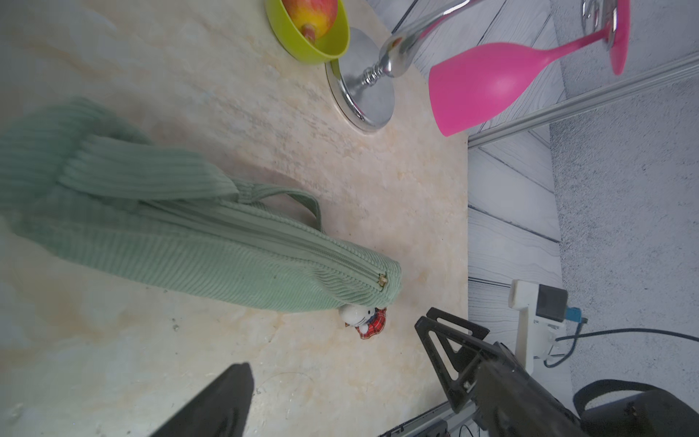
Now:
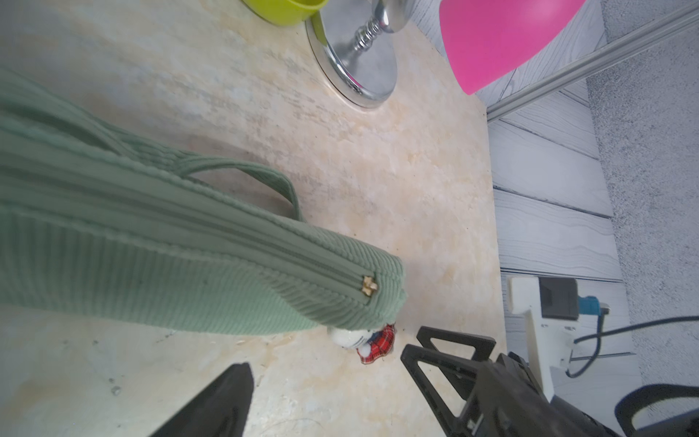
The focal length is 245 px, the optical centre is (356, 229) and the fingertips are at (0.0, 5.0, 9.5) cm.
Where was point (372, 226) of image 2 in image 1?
[364, 229]
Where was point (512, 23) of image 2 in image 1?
[482, 92]
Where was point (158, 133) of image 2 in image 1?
[215, 142]
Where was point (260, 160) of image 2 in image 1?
[284, 168]
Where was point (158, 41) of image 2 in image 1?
[219, 73]
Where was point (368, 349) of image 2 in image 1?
[366, 328]
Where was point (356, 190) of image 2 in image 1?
[354, 198]
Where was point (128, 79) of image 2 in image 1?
[197, 101]
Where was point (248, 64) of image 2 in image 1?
[280, 92]
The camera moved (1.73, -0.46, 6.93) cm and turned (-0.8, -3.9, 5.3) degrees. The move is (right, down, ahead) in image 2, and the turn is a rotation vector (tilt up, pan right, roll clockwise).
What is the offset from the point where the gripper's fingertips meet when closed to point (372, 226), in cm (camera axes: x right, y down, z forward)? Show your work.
In image 1: (364, 229)
Lens distortion: small
With the camera's turn undone = (364, 229) rotated by (0.8, 3.9, -5.3) degrees = (381, 224)
Disparity in x = 381 - 372 = 9 px, too small to triangulate
Estimated depth ≈ 33.0 cm
Right of the camera = (x - centre x) × depth / focal length = (372 - 356) × 33.0 / 245 = 2.2 cm
Down from the camera = (y - centre y) × depth / focal length = (226 - 229) × 33.0 / 245 = -0.4 cm
Offset = (right, down, depth) - fingertips = (2.2, -0.4, 33.0) - (0.0, 5.0, 9.5) = (2.2, -5.4, 23.5) cm
Between the fingers? no
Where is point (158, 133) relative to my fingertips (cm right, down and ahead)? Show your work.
In image 1: (215, 142)
Lens distortion: small
With the camera's turn undone = (215, 142) rotated by (0.8, 3.9, -5.3) degrees = (229, 154)
Disparity in x = 229 - 158 = 71 px
Pixels from centre = 229 - 356 = -127 px
Depth = (focal length × move right - pixels from centre × move ahead) / disparity = (245 × 1.73 - (-127) × 6.93) / 71 = (423.85 - (-880.11)) / 71 = 1303.96 / 71 = 18.4 cm
Right of the camera ≈ -14.9 cm
Down from the camera ≈ -6.8 cm
Offset = (right, down, depth) - fingertips = (-14.9, -6.8, 18.4) - (0.0, 5.0, 9.5) = (-14.9, -11.8, 8.9) cm
Between the fingers? no
